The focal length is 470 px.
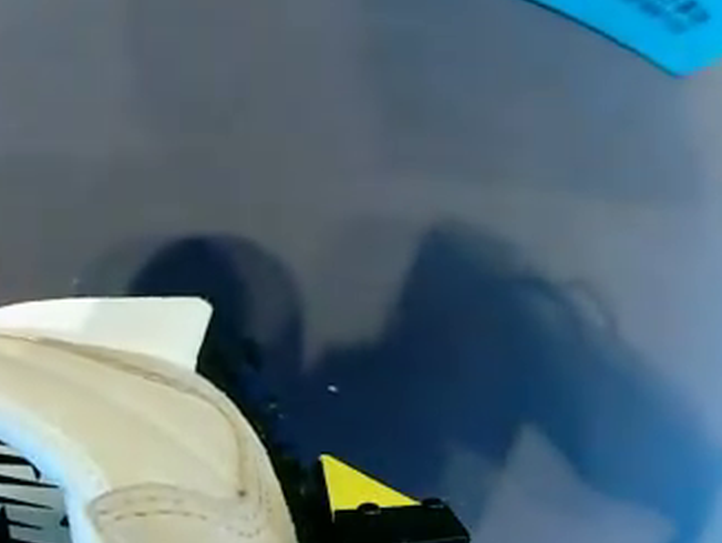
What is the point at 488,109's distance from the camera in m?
0.251

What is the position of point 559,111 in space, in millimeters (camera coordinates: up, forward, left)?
(104, 277, -134)

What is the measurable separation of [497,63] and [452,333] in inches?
6.49

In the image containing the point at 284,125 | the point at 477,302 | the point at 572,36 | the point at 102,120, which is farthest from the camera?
the point at 572,36

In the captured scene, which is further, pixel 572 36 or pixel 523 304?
pixel 572 36

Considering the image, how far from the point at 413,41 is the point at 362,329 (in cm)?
15.8

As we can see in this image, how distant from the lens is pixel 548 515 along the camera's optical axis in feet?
0.818

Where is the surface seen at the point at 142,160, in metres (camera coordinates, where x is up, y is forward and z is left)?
(0.047, 0.175, 0.089)

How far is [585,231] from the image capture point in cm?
27.5

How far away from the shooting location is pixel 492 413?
234 mm

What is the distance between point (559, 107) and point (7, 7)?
0.325 m

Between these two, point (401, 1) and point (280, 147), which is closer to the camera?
point (280, 147)

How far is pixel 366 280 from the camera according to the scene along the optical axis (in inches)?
8.29

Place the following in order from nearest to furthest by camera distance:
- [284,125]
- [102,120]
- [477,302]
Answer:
[102,120] < [284,125] < [477,302]

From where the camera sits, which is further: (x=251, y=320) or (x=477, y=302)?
(x=477, y=302)

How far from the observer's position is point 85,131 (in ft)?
0.544

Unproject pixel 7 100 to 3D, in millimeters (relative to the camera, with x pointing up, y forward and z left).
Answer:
(78, 151, 151)

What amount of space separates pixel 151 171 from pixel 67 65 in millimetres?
68

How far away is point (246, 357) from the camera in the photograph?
7.24 inches

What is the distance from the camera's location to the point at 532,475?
0.244 m

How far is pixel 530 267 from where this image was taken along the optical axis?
252mm

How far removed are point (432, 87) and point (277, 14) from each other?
0.089m

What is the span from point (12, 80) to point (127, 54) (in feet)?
0.183
